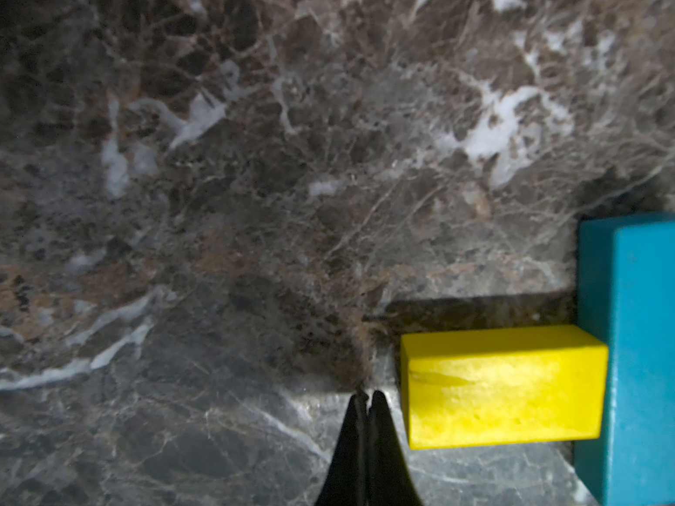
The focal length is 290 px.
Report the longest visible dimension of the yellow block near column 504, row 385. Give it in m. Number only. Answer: 0.062
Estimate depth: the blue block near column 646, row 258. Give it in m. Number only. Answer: 0.082
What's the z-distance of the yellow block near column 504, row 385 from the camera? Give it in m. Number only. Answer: 0.088
